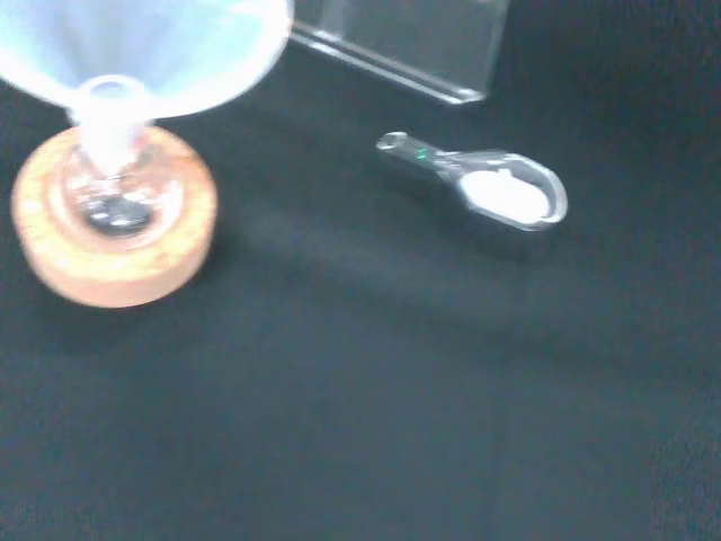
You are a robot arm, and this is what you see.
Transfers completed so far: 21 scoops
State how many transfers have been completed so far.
21 scoops
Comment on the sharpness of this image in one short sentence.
The image is rather blurry, with soft edges and little fine detail.
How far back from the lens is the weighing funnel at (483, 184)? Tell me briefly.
It's about 15.1 in away.
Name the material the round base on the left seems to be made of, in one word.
Wood
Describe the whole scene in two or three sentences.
A dark surface holds a large translucent funnel at the upper left, above a clear vessel set in a round wooden base. To the right lies a small clear scoop-shaped vessel with a narrow tube at one end and something white inside it. Part of a clear, flat-sided panel or stand is visible at the top edge.
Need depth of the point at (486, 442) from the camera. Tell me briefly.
Depth: 12.9 in.
